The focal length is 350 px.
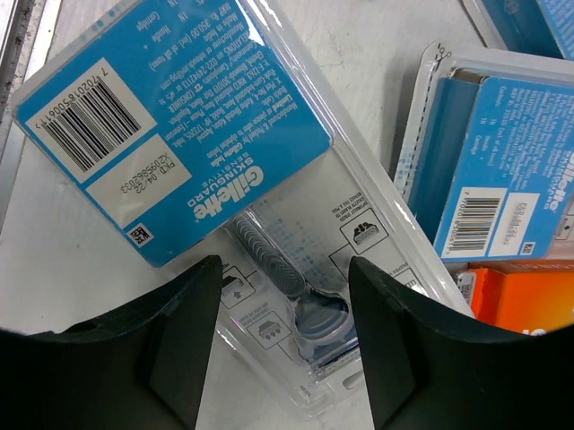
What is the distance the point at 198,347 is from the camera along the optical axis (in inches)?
4.47

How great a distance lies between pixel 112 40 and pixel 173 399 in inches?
4.14

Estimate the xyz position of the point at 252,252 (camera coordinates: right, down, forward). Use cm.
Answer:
(-1.3, 1.5, 13.7)

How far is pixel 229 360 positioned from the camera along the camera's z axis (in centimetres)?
16.6

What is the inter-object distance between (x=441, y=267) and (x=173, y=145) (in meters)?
0.122

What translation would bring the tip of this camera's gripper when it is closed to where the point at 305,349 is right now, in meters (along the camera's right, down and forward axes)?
(0.012, 0.042, 0.007)

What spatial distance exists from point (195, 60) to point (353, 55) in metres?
0.080

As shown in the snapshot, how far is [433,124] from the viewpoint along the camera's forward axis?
5.87 inches

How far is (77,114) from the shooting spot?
0.112m

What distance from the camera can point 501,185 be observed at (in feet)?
0.491

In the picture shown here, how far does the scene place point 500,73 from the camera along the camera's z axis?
0.141 meters

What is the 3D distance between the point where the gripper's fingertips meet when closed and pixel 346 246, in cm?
2.9

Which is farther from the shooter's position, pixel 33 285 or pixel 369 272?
pixel 33 285

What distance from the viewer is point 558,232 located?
194 mm

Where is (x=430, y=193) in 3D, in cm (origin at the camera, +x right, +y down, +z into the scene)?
(6.3, -0.9, 15.4)

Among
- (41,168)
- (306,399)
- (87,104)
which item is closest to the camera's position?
(87,104)

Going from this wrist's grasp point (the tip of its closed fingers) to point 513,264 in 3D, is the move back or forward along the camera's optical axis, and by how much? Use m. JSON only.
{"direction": "forward", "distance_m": 0.032}

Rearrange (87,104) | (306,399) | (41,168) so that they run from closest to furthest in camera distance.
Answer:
(87,104)
(41,168)
(306,399)

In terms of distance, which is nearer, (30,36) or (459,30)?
(30,36)

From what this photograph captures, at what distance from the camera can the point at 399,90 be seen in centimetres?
16.5

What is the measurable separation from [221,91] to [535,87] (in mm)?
120

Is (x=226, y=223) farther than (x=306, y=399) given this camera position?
No

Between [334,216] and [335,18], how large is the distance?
0.087m

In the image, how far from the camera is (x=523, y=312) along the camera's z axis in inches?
6.92

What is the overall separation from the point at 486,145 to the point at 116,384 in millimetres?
147

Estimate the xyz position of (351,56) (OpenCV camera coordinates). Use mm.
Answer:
(30, -70, 157)

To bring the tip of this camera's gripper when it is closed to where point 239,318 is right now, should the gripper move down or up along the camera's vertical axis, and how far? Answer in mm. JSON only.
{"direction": "down", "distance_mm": 30}
